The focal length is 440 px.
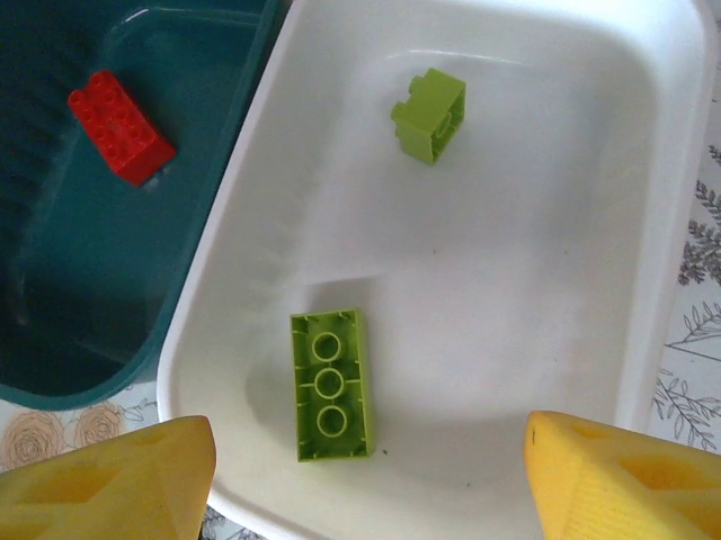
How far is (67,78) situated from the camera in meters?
0.265

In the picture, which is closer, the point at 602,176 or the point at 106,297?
the point at 602,176

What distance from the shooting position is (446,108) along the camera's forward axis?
19.9 centimetres

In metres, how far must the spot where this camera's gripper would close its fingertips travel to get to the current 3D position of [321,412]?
0.100

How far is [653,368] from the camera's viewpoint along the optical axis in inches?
5.29

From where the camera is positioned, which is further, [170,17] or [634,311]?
[170,17]

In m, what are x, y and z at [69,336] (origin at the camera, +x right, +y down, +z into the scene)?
(-0.165, 0.038, 0.244)

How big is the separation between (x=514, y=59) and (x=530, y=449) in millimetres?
204

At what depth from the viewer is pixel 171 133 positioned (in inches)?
10.35

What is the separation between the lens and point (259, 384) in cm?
21.4

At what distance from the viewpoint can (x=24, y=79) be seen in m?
0.244

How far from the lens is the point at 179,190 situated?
9.96 inches

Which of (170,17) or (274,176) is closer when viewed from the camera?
(274,176)

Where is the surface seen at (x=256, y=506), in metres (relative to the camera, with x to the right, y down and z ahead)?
(-0.037, 0.082, 0.150)

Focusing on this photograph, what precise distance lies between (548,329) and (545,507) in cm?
12.8

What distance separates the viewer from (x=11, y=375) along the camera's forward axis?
7.33 inches

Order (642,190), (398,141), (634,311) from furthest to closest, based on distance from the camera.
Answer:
(398,141) → (642,190) → (634,311)

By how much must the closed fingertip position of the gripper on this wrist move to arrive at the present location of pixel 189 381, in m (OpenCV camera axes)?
(-0.069, 0.008, 0.077)

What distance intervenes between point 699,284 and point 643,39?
10.8 cm

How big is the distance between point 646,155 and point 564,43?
72 millimetres

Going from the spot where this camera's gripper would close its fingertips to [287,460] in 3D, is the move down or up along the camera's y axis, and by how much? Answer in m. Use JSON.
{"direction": "down", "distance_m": 0.050}

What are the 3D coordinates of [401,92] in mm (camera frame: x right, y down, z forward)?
(21, -96, 238)

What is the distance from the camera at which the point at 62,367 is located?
0.213 m

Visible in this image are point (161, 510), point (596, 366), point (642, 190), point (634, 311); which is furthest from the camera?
point (596, 366)

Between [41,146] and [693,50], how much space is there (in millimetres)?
327

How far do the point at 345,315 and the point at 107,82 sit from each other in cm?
19.8

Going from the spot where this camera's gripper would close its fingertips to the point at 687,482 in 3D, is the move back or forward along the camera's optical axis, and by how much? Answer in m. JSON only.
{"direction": "back", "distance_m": 0.026}
